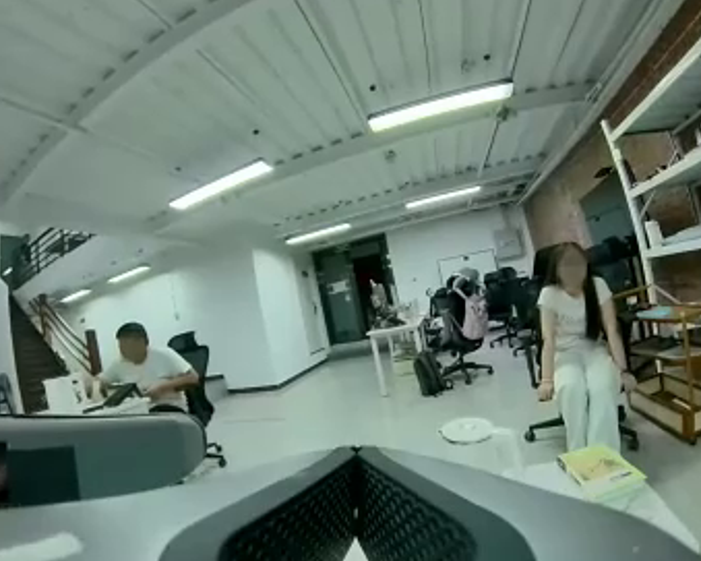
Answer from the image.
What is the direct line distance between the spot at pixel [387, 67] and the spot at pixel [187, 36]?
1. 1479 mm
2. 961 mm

1.

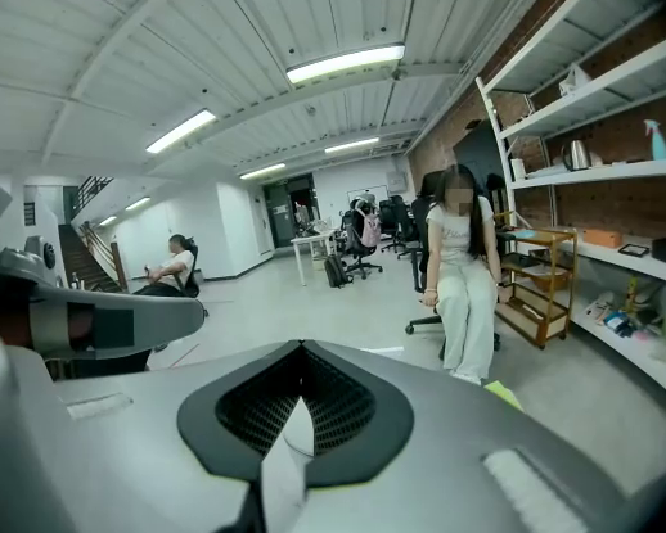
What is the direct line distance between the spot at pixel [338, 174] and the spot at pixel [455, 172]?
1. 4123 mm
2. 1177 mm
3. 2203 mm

1.

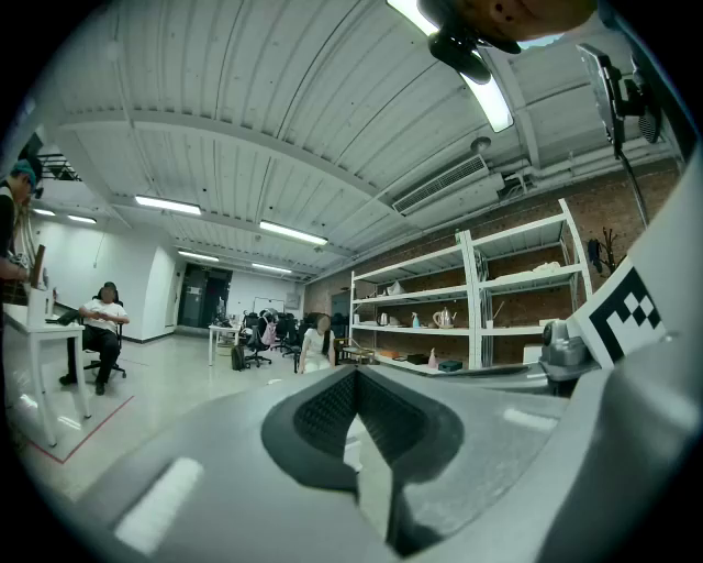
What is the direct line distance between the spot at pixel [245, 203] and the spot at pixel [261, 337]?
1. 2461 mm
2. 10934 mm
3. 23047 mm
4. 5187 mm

1.

